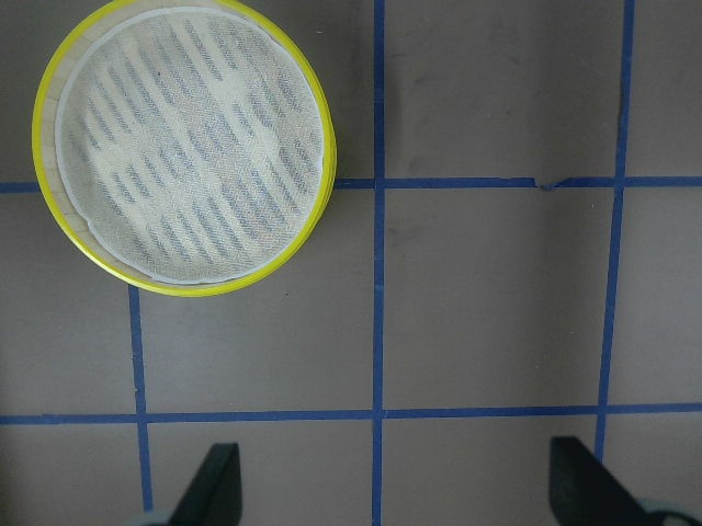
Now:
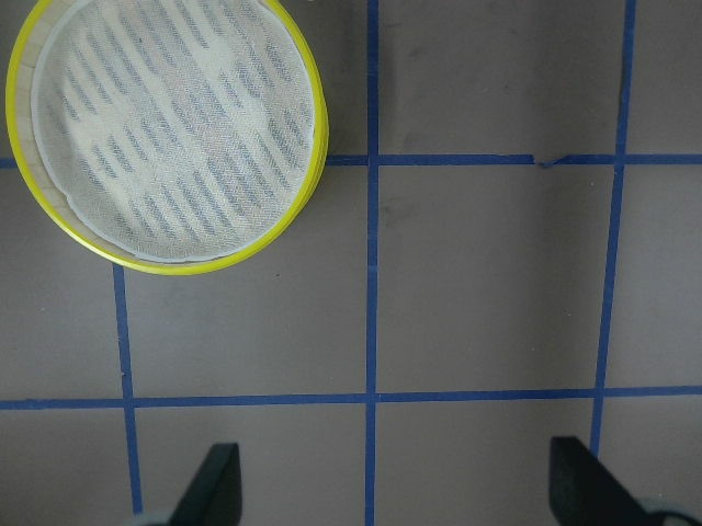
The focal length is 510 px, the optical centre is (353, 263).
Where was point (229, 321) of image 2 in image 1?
[240, 339]
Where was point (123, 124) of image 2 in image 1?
[141, 152]
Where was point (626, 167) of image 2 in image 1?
[626, 189]
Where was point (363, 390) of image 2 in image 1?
[370, 407]
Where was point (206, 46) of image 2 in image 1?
[221, 79]
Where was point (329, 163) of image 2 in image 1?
[337, 187]
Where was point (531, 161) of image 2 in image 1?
[533, 184]
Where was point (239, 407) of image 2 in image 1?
[249, 423]
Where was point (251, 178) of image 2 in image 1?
[263, 203]
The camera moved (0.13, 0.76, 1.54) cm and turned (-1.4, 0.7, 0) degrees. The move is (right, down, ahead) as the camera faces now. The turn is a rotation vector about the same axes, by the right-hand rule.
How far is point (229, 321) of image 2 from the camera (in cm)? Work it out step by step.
Same point in image 1: (240, 339)
Lens distortion: small
Without the rotation = (240, 339) rotated by (1.4, -0.7, 0) degrees = (234, 326)
Parallax in x = 234 − 229 = 5 px, too small to triangulate
Estimated depth ≈ 50.3 cm
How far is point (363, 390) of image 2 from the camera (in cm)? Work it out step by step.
Same point in image 1: (370, 407)
Lens distortion: small
Without the rotation = (370, 407) rotated by (1.4, -0.7, 0) degrees = (364, 394)
Parallax in y = 394 − 390 = 4 px, too small to triangulate
Estimated depth ≈ 52.1 cm
